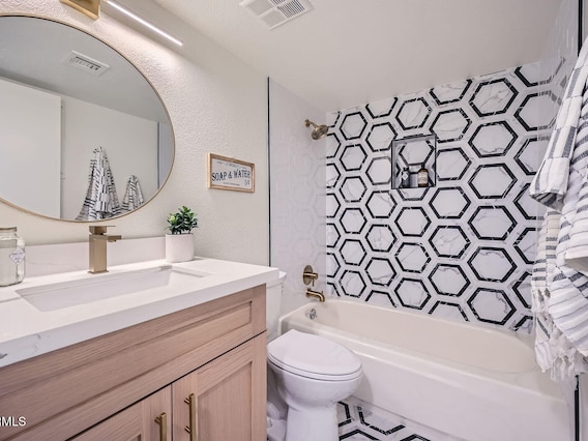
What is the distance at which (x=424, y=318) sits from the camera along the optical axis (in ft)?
7.04

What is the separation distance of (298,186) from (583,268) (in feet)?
5.99

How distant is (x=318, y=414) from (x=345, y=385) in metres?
0.25

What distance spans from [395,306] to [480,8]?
207cm

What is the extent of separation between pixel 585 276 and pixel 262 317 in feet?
3.10

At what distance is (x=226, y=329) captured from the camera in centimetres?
87

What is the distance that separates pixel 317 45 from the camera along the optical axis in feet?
5.40

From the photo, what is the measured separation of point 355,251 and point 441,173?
0.98 meters

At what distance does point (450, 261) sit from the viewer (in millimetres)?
2208

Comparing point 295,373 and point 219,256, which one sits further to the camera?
point 219,256

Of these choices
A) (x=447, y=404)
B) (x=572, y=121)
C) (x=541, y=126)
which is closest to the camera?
(x=572, y=121)

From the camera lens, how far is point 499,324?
203cm

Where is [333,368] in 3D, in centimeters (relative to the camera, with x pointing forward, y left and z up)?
(130, -19, -70)

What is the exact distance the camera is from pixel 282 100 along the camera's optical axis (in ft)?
7.13

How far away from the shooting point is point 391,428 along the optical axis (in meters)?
1.59

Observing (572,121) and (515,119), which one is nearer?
(572,121)

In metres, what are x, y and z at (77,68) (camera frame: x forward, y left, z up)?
(1.05, 0.87, 0.61)

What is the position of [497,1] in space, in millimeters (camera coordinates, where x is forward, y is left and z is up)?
(1349, -979, 1057)

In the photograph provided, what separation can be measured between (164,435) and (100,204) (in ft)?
2.90

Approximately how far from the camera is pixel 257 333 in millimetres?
1000

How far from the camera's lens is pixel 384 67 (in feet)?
6.30

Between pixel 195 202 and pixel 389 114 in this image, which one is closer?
pixel 195 202

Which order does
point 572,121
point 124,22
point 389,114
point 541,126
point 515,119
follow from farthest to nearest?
point 389,114
point 515,119
point 541,126
point 124,22
point 572,121
